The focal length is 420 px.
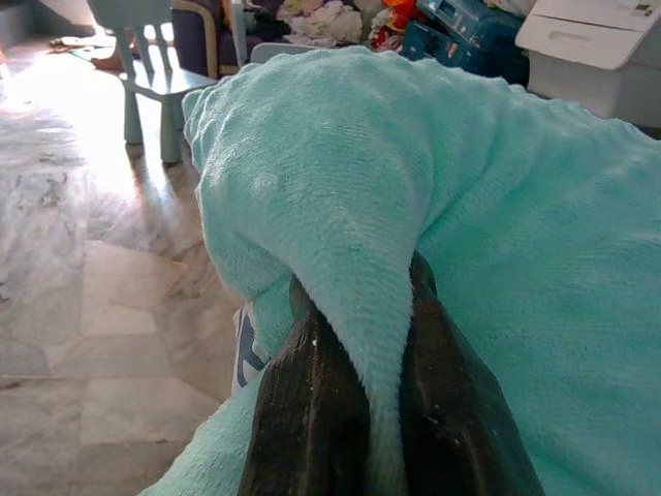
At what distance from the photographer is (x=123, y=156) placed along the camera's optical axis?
150.5 centimetres

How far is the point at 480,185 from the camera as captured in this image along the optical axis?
0.389 feet

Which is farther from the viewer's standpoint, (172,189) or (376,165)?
(172,189)

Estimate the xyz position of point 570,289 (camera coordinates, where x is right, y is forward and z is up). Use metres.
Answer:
(0.060, 0.107, -0.011)

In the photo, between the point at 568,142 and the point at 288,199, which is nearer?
the point at 288,199

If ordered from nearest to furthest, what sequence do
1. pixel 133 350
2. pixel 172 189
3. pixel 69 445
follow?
pixel 69 445, pixel 133 350, pixel 172 189

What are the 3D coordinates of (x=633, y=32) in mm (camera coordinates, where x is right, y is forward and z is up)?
(621, 870, 450)

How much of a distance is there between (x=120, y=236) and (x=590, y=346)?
1281 mm

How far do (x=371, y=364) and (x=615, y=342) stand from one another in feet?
0.24

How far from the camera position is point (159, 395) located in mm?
854

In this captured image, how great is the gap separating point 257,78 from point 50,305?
1.08 metres

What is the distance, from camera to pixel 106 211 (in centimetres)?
126.4

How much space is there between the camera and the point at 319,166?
0.08 meters

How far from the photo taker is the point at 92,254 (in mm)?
1116

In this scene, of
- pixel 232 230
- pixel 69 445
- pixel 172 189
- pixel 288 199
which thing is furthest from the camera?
pixel 172 189

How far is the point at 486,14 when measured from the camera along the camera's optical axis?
46.19 inches

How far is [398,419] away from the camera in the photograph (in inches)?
2.38

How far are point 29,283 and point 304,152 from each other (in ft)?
3.88

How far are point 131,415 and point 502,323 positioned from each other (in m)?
0.90

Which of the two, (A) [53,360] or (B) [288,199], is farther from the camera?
(A) [53,360]

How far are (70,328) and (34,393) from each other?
15.7cm

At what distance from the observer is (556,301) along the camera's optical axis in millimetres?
105

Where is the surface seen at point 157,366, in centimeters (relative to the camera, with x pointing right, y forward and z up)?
(-38.1, 90.0, -25.3)
